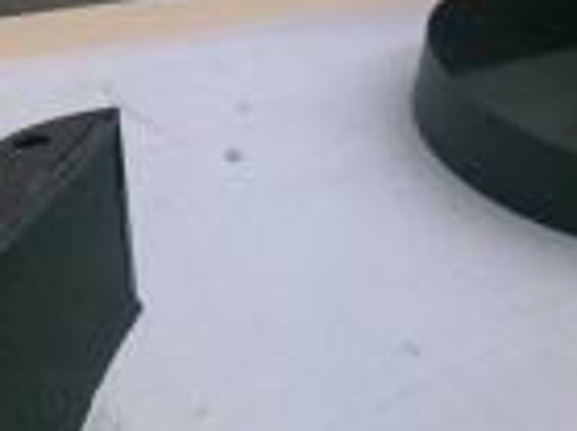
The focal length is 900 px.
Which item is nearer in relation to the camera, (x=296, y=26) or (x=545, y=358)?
(x=545, y=358)

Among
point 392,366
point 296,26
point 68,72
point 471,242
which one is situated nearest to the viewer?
point 392,366

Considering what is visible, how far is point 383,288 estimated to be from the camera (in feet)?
0.885

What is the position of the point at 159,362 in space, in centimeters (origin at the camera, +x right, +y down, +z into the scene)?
(-3.2, 3.8, 23.9)

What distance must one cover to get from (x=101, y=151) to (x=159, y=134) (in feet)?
0.771

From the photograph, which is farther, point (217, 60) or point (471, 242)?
point (217, 60)

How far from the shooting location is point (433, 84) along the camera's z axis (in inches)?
12.86

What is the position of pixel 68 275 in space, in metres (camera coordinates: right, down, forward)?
(-0.020, 0.006, 0.088)

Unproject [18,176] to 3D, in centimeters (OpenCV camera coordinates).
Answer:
(-2.5, -0.4, 8.6)

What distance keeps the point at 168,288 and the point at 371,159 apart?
101mm

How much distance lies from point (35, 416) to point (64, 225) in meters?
0.017

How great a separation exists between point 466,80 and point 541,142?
101 mm

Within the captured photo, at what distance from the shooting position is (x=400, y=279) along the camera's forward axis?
0.899ft

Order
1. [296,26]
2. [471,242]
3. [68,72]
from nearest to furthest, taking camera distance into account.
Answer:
[471,242] < [68,72] < [296,26]

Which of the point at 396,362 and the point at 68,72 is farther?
the point at 68,72

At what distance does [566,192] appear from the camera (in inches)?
11.44

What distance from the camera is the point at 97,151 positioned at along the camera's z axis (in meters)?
0.094

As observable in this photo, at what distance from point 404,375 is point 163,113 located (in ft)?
0.491

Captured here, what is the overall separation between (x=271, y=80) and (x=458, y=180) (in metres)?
0.093

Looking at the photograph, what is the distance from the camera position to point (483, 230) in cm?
29.9

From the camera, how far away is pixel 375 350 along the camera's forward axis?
249 millimetres

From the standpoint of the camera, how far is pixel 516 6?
0.407 meters

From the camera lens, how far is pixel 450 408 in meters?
0.233
